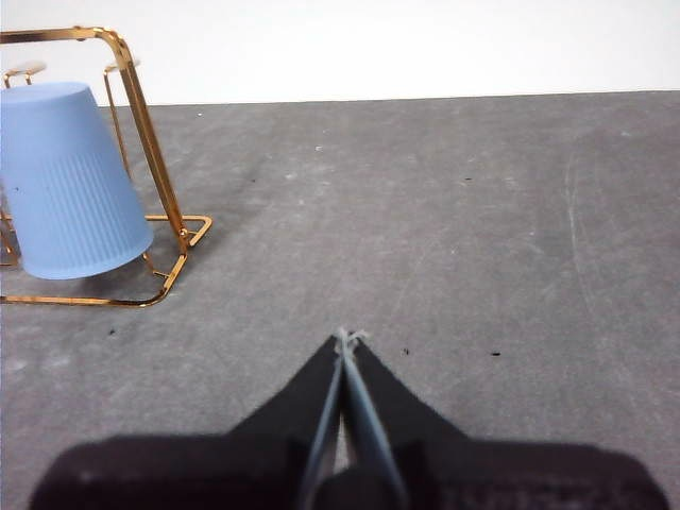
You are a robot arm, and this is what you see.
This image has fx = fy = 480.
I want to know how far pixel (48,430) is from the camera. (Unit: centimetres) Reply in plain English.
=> Pixel (48,430) sits about 25.6 cm away.
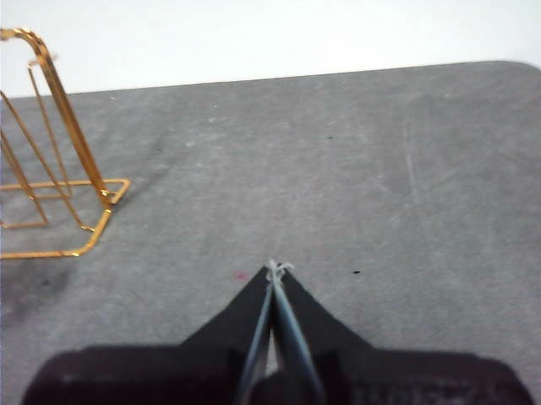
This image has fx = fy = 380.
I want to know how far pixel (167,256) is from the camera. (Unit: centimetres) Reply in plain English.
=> Pixel (167,256) sits about 32.2 cm away.
